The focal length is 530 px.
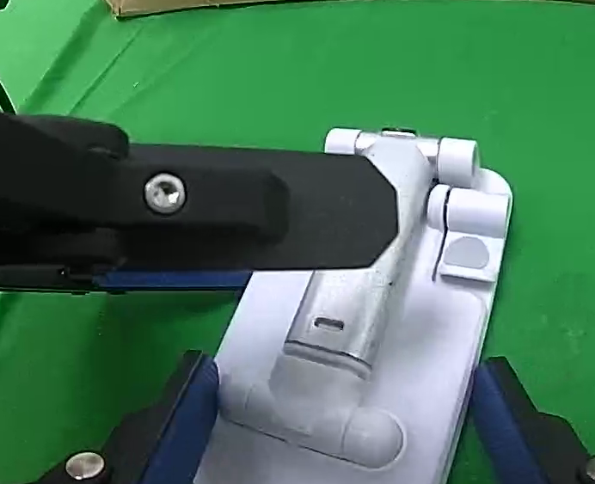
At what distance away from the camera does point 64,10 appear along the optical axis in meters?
0.390

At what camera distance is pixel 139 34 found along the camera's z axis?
0.306 m

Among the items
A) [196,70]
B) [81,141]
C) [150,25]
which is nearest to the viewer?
[81,141]

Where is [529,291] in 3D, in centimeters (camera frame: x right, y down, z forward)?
(6.5, 1.5, 13.9)

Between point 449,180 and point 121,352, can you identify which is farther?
point 121,352

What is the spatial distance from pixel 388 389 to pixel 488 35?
0.156 m

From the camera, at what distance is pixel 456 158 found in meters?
0.147

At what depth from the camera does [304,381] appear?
129 millimetres

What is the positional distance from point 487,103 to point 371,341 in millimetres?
107

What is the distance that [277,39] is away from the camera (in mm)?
248

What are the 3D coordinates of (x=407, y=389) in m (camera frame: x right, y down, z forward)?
(0.027, 0.037, 0.126)

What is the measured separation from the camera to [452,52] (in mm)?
202

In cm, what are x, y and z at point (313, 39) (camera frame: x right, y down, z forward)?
(0.6, -9.6, 23.8)

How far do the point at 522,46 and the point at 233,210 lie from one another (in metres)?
0.167

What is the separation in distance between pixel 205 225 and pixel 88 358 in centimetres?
12.9

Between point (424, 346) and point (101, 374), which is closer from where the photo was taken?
point (424, 346)

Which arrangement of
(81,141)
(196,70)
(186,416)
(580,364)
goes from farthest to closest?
(196,70)
(580,364)
(186,416)
(81,141)

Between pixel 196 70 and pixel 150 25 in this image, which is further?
pixel 150 25

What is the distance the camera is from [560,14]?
19.3 cm

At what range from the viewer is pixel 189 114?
23.7 centimetres

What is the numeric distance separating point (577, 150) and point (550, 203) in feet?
0.083

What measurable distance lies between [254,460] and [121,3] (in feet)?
0.982

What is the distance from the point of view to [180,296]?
7.15 inches
